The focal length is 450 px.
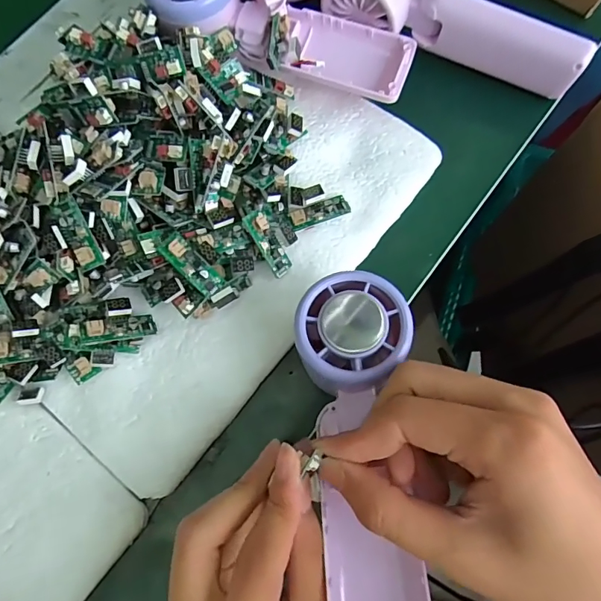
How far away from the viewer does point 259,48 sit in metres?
0.274

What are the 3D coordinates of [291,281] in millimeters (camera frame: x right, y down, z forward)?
(-5, -11, 267)

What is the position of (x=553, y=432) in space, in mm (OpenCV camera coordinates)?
(89, 47, 160)

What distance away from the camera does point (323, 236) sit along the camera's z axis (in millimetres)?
271

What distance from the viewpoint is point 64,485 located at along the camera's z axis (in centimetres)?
23.9

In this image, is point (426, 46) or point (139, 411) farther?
point (426, 46)

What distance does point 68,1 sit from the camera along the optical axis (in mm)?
334

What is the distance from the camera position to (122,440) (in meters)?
0.245

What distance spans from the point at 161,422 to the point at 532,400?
0.183 metres

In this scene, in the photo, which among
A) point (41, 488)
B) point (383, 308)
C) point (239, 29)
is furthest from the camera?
point (239, 29)

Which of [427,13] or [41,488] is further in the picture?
[427,13]

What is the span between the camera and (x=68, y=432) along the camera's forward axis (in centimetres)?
24.7

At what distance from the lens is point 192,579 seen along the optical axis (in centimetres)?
17.9

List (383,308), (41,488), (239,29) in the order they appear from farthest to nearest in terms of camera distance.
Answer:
(239,29)
(41,488)
(383,308)

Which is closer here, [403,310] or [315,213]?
[403,310]

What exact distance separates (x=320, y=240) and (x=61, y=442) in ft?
0.604

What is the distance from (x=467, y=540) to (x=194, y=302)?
16.5 centimetres

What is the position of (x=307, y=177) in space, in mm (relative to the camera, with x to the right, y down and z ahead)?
(4, -78, 283)

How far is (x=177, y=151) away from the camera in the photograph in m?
0.240

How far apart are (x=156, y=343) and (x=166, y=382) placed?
23 millimetres

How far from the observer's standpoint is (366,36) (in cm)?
27.8

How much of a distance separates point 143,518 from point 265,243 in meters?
0.163

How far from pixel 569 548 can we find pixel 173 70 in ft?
0.906
